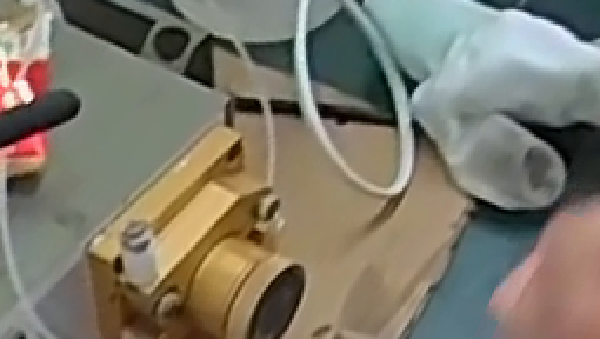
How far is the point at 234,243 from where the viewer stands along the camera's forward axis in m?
0.438

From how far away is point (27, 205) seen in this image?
0.409m

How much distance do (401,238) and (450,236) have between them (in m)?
0.018

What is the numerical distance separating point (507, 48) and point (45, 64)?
0.167 meters

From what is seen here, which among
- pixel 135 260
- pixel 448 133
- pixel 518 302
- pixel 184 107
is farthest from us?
pixel 448 133

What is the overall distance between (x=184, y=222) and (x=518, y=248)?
130 mm

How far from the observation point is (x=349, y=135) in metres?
0.542

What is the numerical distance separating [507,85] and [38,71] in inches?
6.44

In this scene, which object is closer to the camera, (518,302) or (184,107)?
(518,302)

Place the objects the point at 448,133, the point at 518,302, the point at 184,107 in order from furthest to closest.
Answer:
the point at 448,133 → the point at 184,107 → the point at 518,302

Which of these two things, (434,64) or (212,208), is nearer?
(212,208)

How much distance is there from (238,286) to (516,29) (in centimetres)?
15.9

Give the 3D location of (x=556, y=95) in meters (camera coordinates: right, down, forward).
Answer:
(0.089, -0.026, 0.500)

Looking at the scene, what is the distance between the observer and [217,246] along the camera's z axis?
0.436 meters

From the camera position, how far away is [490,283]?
1.598ft

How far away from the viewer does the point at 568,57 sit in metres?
0.500

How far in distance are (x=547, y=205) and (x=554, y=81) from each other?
4.5 cm

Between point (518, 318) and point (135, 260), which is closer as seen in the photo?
point (518, 318)

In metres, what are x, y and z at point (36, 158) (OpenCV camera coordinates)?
(-0.077, -0.003, 0.417)

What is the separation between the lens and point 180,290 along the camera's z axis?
0.426 meters

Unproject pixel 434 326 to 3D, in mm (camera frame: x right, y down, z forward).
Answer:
(45, 52, 476)

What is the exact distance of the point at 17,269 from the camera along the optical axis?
0.391 m

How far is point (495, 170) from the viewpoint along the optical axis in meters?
0.510
